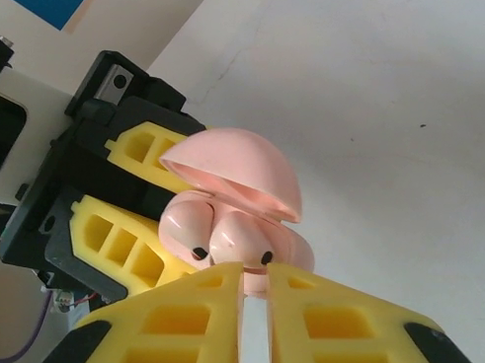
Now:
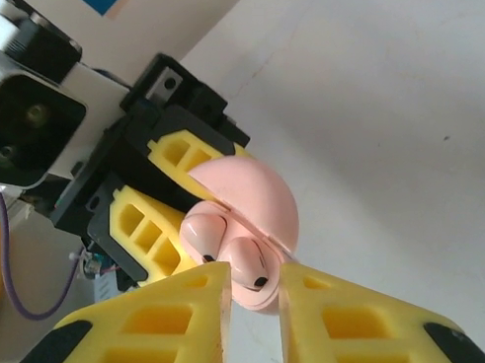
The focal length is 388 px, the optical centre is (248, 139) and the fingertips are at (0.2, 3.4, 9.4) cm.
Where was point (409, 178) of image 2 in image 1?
[387, 173]
